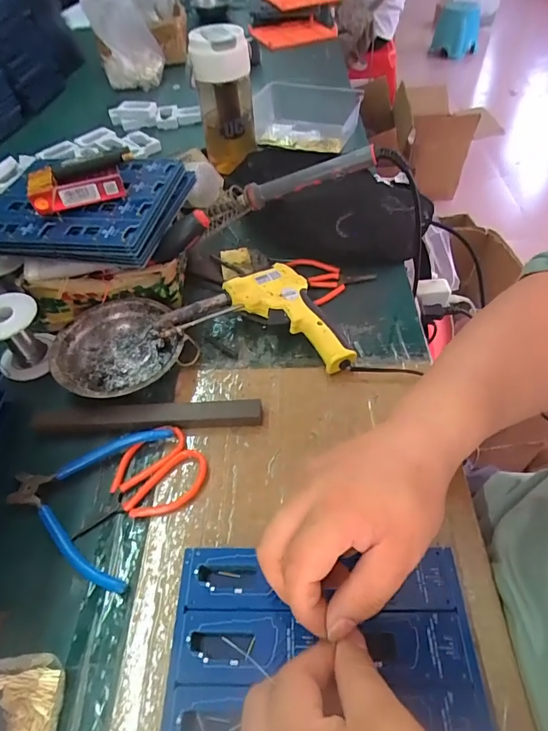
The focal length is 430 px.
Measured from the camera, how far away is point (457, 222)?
122.7 cm

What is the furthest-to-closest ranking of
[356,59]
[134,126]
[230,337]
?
[356,59]
[134,126]
[230,337]

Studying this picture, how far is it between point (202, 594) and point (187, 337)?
26.1 centimetres

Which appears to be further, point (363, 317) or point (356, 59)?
point (356, 59)

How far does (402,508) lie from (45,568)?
0.28m

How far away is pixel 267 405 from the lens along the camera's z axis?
414 mm

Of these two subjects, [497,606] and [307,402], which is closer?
[497,606]

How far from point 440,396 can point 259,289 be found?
0.24 metres

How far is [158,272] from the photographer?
0.46 m

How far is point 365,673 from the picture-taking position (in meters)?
0.21

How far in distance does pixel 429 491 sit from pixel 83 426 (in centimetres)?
31.4

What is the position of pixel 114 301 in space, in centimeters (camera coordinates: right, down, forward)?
(-17.2, -6.9, 46.4)

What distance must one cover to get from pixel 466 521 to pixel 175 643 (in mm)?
232

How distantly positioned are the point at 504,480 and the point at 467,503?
0.16 m

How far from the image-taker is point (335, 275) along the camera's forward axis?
515mm

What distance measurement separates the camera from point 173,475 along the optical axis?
373 mm

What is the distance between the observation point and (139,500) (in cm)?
36.3

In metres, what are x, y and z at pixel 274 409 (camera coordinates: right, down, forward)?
(0.001, 0.042, 0.412)

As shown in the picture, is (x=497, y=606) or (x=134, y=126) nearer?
(x=497, y=606)

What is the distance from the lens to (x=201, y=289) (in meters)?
0.53

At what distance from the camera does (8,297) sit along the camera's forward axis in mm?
442

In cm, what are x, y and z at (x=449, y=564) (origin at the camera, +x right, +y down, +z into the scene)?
(12.3, 14.0, 30.4)

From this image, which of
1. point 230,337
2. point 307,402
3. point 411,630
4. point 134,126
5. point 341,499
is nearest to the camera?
point 341,499
